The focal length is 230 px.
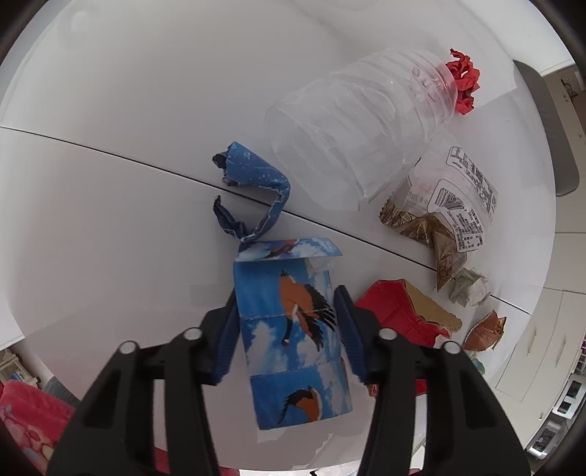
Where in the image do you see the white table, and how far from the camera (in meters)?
[110,183], 0.107 meters

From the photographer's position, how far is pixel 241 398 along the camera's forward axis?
12.3 centimetres

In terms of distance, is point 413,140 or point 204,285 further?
point 204,285

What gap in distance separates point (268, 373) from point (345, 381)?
0.129 feet

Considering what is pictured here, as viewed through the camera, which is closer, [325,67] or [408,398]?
[408,398]

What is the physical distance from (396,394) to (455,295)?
0.135 m

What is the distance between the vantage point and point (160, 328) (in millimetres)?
115

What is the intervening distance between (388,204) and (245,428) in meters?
0.186

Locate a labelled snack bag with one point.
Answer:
(446, 205)

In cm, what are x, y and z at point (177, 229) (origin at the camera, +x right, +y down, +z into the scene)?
(-6.3, -0.5, 11.6)

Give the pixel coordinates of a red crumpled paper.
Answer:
(465, 84)

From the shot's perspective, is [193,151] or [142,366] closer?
[142,366]

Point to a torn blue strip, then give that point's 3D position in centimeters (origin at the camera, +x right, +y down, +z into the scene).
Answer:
[253, 170], at (-1.5, -2.9, 9.3)

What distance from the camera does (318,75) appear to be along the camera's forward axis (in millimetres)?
127

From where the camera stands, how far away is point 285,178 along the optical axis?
95 mm

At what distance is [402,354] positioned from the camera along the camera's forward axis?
0.212ft

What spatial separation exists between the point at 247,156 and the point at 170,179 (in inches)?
2.17

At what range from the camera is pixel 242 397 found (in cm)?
12.4

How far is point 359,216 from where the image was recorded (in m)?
0.133

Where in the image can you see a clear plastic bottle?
[362,124]

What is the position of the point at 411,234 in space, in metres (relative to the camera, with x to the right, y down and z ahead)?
(0.083, -0.002, 0.136)

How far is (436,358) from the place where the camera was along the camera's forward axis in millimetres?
65
